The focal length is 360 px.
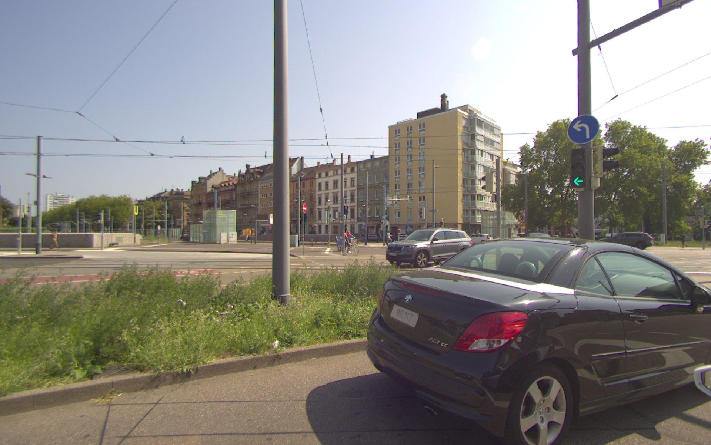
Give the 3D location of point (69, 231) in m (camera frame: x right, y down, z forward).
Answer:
(-27.91, 0.63, 35.23)

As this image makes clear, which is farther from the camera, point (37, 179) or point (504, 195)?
point (504, 195)

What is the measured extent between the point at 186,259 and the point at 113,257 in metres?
4.90

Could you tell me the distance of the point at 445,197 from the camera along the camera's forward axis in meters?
66.2

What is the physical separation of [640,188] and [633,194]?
2484mm

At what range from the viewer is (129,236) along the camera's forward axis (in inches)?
1646

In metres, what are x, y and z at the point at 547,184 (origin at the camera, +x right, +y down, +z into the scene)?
(31.53, -6.59, 60.79)

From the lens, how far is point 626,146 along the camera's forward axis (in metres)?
56.7

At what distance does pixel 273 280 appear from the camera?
5.98 meters

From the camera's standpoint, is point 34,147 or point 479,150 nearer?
point 34,147

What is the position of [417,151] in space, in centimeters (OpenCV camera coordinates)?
(1164, -1377, 7093)

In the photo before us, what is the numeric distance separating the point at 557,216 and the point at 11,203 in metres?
78.3

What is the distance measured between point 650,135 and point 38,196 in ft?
286

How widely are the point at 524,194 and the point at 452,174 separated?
13.2 metres

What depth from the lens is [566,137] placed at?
7701 mm

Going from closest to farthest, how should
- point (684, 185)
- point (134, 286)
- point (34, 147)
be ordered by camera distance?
point (134, 286) < point (34, 147) < point (684, 185)

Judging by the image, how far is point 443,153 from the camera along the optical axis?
6649 cm

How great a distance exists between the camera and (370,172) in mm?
78841

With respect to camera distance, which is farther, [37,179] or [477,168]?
[477,168]

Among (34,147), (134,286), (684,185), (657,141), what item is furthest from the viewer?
(657,141)

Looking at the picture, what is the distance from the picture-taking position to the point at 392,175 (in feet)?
245

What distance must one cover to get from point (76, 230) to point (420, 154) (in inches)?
2135

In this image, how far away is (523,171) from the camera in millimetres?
58995
